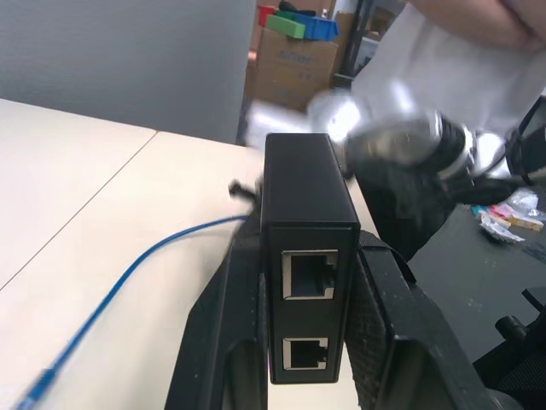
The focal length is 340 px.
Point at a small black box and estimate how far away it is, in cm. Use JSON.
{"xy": [310, 219], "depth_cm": 6.9}
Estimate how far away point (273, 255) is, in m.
0.071
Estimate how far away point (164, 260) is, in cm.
34.8
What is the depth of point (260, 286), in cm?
6.7
